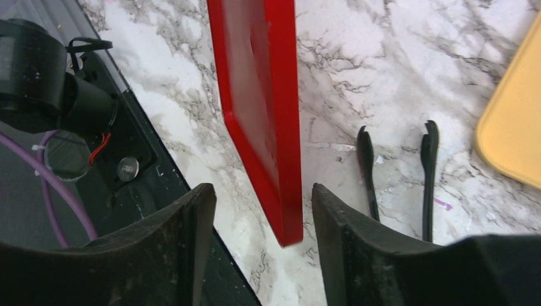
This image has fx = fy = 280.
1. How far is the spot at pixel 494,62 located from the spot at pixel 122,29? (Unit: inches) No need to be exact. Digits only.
17
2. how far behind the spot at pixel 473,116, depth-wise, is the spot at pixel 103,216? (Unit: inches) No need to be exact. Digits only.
3
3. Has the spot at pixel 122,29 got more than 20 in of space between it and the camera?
no
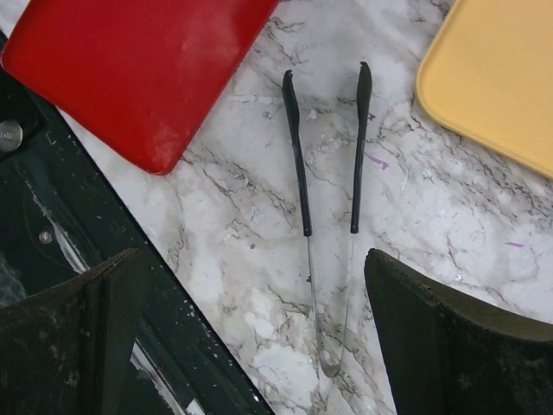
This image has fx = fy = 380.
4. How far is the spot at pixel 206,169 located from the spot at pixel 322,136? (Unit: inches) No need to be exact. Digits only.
4
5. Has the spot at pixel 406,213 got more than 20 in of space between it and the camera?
no
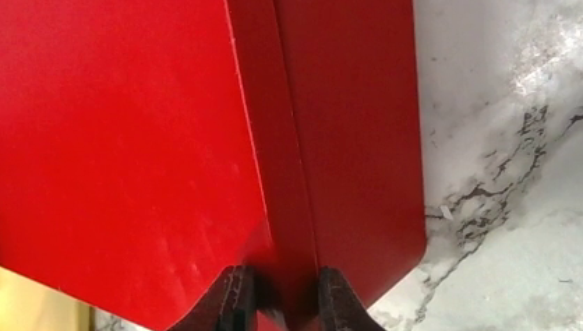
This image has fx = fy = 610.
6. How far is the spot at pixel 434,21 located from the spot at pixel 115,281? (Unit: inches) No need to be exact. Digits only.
5
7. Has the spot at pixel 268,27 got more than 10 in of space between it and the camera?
no
